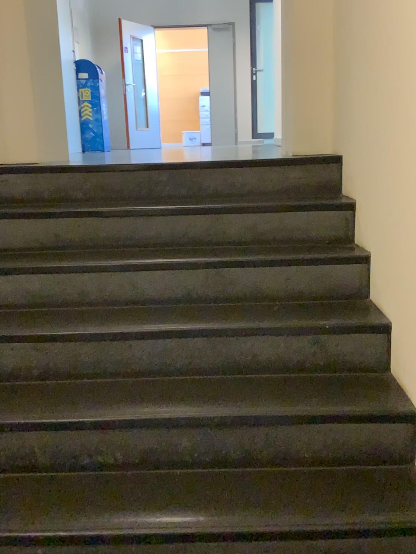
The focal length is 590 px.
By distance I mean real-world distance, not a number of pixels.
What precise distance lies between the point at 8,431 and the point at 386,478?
1.07 meters

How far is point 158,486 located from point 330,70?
6.72 ft

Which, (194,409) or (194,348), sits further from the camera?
(194,348)

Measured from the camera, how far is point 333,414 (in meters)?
1.68

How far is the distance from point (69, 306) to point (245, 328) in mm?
644

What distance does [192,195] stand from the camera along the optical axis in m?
2.55

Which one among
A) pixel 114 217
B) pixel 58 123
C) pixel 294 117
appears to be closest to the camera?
pixel 114 217

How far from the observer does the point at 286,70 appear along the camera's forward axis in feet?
9.31

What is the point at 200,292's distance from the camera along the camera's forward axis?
7.12ft

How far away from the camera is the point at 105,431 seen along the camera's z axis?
1.73 m

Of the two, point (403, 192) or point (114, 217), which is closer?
point (403, 192)

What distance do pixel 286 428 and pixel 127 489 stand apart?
1.53ft

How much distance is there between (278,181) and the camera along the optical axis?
259 cm

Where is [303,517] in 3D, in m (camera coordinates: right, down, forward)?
(0.23, 0.59, 1.47)

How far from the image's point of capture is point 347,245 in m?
2.31

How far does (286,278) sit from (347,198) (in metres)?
0.57

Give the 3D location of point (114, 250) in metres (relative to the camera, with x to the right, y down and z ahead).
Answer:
(-0.37, -0.10, 2.36)

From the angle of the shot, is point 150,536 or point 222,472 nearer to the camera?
point 150,536

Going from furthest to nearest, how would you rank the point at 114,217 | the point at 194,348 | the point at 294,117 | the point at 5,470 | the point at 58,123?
the point at 58,123
the point at 294,117
the point at 114,217
the point at 194,348
the point at 5,470

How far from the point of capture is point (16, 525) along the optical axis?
1.50m

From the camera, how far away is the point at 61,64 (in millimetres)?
3250

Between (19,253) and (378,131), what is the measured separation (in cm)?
144

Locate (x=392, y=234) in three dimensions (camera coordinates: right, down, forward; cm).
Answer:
(57, -13, 183)
